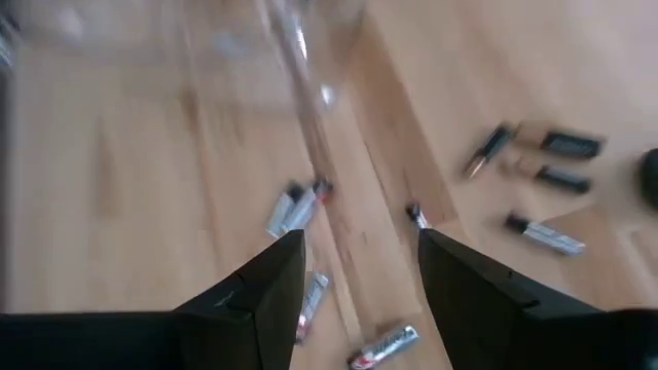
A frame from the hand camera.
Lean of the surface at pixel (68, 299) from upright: 90°
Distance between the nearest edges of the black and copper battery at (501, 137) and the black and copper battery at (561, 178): 13 mm
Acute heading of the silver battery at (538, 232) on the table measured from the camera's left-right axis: 28°
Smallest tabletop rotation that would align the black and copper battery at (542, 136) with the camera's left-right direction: 32°
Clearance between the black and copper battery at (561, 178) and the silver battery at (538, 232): 27 mm
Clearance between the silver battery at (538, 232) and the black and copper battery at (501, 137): 45 mm
